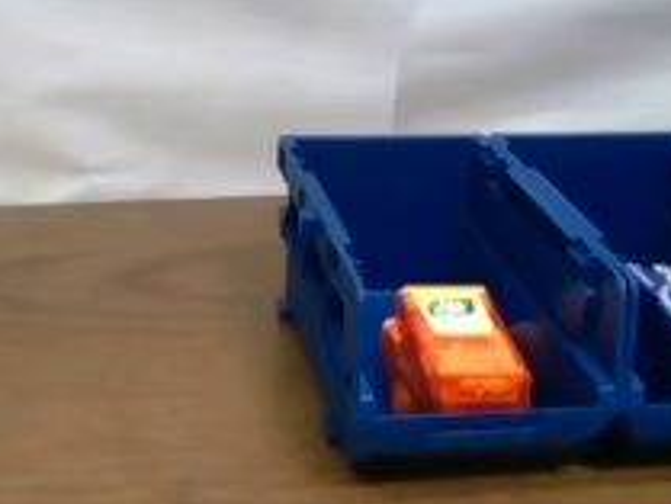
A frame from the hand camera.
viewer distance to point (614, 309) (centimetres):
39.0
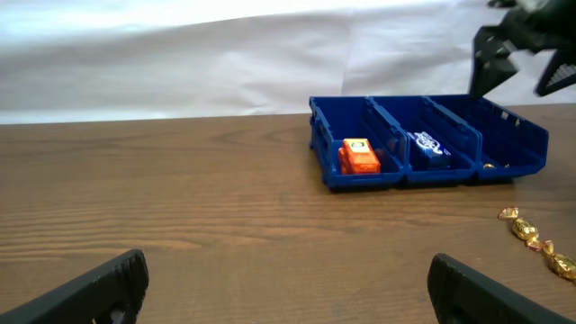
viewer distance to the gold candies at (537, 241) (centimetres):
31.8
